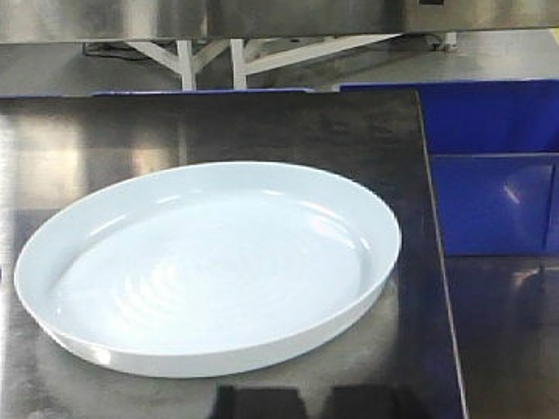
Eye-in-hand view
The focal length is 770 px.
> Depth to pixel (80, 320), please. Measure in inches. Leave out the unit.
14
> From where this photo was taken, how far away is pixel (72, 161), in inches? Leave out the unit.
21
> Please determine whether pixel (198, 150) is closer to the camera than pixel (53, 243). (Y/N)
N
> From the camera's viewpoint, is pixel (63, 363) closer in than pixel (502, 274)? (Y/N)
Y
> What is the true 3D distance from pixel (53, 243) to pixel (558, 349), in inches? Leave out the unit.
24
